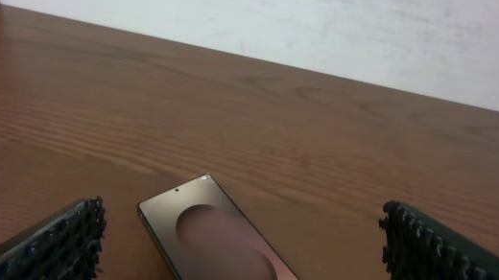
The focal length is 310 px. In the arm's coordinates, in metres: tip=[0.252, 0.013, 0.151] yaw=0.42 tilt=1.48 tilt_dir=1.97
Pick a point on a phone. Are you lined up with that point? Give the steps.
Phone: pixel (214, 246)
Going straight down, the gripper lands: below the image
Gap right in the image ≈ -0.001 m
Gap up in the image ≈ 0.095 m
Image right, in the arm's axes = (cos(yaw), sin(yaw)) = (cos(0.42), sin(0.42)) = (0.913, 0.408)
Image up, in the arm's axes = (-sin(yaw), cos(yaw)) = (-0.408, 0.913)
Move = gap right * image right + gap up * image up = -0.001 * (0.913, 0.408) + 0.095 * (-0.408, 0.913) = (-0.040, 0.086) m
Target = tip + move = (0.252, 0.013) + (-0.040, 0.086) = (0.212, 0.099) m
Length of the move = sqrt((-0.040)^2 + 0.086^2) = 0.095 m
Lined up (within 0.02 m)? 0.095 >= 0.02, so no
